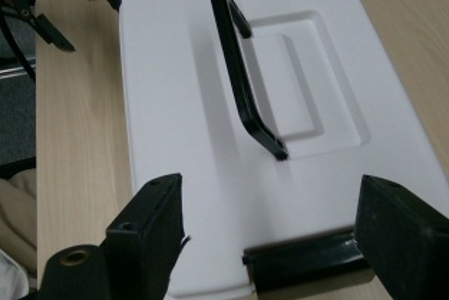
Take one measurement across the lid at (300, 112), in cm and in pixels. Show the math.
True span ≈ 17.7 cm
Endpoints: (130, 164), (400, 83)
Span in the image = √((400 − 130)² + (164 − 83)²) = 282 px
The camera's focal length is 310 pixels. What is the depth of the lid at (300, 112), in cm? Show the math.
Distance from the camera = focal length × true span ÷ span in the image = 310 × 17.7 ÷ 282 = 19.5 cm
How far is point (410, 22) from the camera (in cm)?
41.4
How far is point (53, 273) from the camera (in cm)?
6.2
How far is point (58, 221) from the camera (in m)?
0.322
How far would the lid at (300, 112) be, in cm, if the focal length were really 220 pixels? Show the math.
Distance from the camera = focal length × true span ÷ span in the image = 220 × 17.7 ÷ 282 = 13.8 cm
